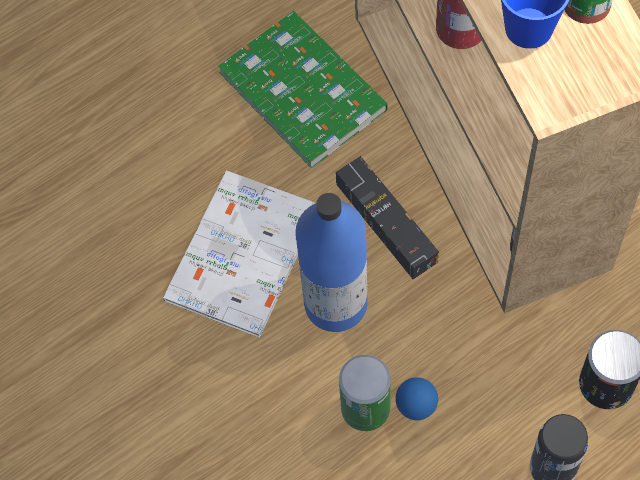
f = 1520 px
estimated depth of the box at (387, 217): 2.11 m
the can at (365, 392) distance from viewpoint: 1.92 m
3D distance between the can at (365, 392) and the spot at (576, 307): 0.35 m
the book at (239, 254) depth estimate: 2.12 m
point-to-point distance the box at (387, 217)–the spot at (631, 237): 0.34 m
